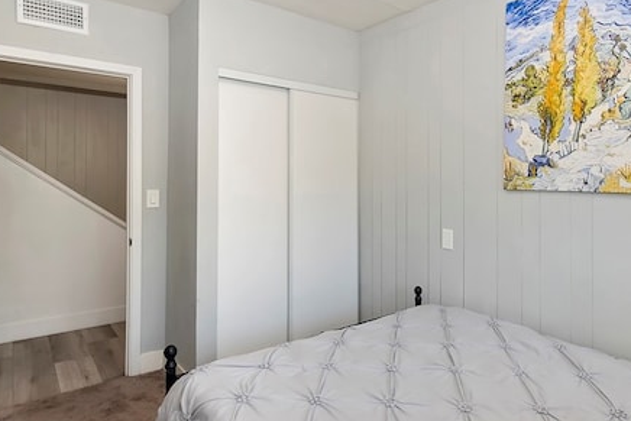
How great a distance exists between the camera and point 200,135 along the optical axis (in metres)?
2.76

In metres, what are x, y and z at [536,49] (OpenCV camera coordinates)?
(1.14, -0.83, 2.07)

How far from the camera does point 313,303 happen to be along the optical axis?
327 cm

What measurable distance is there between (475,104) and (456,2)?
673 mm

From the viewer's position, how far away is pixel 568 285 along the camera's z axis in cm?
202

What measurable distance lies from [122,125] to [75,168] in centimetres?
72

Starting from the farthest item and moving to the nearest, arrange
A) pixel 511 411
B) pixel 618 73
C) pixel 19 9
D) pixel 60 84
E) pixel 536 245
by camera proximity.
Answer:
pixel 60 84
pixel 19 9
pixel 536 245
pixel 618 73
pixel 511 411

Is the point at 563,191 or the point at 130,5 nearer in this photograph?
the point at 563,191

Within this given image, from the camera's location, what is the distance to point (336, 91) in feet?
10.7

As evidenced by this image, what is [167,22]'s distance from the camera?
125 inches

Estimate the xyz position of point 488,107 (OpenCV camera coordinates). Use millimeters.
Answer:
(992, -588, 2348)

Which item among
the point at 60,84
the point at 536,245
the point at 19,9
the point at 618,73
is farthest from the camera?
the point at 60,84

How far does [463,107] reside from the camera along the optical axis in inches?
98.4

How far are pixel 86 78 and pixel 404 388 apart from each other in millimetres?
4443

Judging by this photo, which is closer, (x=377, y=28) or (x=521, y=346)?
(x=521, y=346)

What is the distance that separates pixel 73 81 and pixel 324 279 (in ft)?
11.5

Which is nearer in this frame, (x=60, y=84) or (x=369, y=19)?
(x=369, y=19)

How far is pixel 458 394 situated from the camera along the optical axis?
1.53 metres

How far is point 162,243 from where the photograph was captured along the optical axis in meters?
3.25

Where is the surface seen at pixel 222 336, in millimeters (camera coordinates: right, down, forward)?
(-571, 795, 2927)

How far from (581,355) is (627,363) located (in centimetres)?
17

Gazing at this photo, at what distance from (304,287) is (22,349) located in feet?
7.70

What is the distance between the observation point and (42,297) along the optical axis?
417 cm
